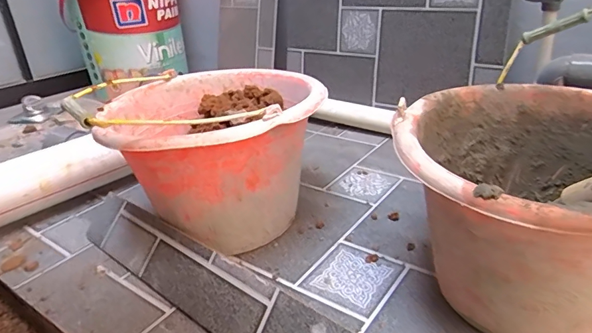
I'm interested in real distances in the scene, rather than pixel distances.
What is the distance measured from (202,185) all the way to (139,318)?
6.40 inches

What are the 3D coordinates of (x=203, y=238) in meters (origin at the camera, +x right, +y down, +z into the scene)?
(-0.114, 0.090, 0.553)

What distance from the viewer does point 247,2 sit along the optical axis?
1.067 metres

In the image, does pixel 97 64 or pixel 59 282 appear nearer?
pixel 59 282

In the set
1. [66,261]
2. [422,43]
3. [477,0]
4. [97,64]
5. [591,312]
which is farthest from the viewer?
[97,64]

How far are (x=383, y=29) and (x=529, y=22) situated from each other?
277 mm

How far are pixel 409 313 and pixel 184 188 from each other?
0.288 m

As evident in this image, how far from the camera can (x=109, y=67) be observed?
116.5cm

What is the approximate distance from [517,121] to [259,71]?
0.385m

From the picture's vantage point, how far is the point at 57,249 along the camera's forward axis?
636mm

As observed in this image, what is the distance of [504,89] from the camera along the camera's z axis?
19.95 inches

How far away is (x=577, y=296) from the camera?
33.7 cm

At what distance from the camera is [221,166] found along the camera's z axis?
0.493 metres

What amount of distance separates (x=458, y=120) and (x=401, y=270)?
7.72 inches

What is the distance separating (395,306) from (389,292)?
2.4cm

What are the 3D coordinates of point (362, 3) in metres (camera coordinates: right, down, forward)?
(0.140, -0.342, 0.866)

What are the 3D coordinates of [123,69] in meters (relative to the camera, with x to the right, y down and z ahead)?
(-0.456, -0.260, 1.155)

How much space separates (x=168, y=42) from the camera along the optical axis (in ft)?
3.923

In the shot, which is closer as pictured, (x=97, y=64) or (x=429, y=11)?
(x=429, y=11)

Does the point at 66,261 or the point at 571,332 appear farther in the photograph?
the point at 66,261

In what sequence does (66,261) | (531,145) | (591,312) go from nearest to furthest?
(591,312) → (531,145) → (66,261)

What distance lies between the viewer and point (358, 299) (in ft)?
1.607

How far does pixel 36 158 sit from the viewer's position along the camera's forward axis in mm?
668
